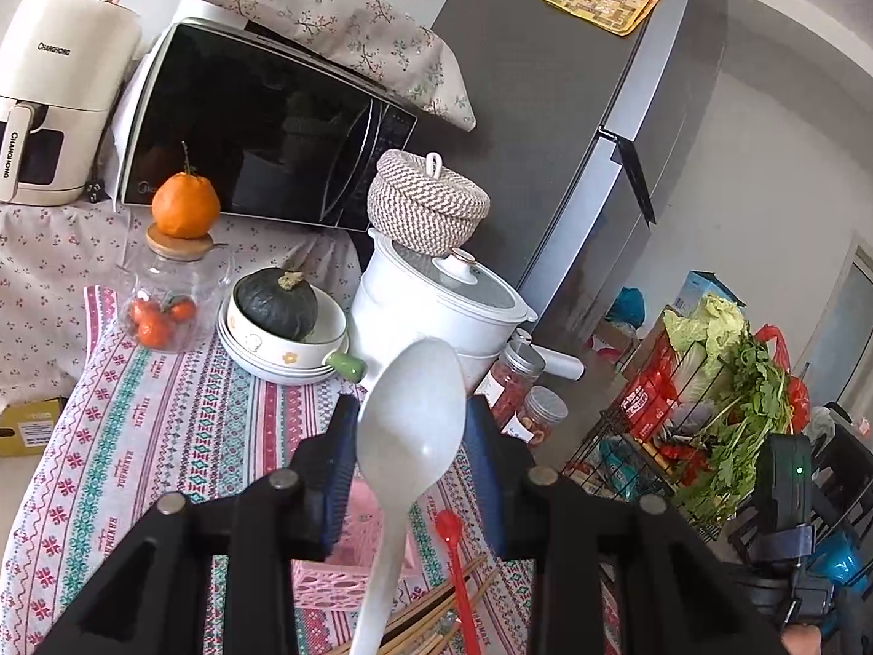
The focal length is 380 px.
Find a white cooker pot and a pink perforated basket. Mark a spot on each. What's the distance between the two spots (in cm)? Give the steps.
White cooker pot: at (412, 294), depth ≈ 42.6 cm
Pink perforated basket: at (336, 583), depth ≈ 19.1 cm
Offset in the image plane ≈ 19.7 cm
Depth offset = 42.6 - 19.1 = 23.5 cm
Distance = √(offset in the image plane² + depth offset²) = √(19.7² + 23.5²) = 30.7 cm
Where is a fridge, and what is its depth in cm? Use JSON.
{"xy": [579, 142], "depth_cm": 59.8}
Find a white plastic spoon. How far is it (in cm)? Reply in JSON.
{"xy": [412, 417], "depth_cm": 12.9}
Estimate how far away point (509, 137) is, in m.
0.686
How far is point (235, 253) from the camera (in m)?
0.570
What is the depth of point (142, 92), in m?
0.309
